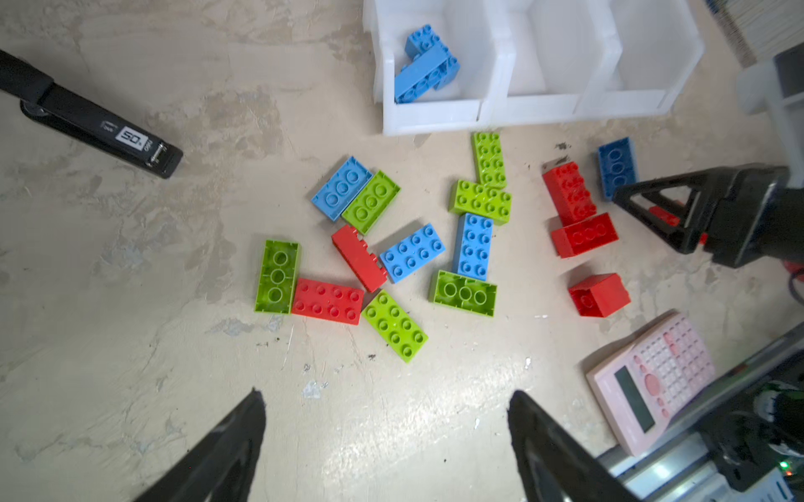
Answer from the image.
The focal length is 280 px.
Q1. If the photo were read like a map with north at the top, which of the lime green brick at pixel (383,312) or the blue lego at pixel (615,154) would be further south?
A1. the lime green brick

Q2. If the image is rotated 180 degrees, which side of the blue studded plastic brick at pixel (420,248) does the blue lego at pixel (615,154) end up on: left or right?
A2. left

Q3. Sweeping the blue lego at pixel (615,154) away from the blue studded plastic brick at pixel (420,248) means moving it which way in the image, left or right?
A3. right

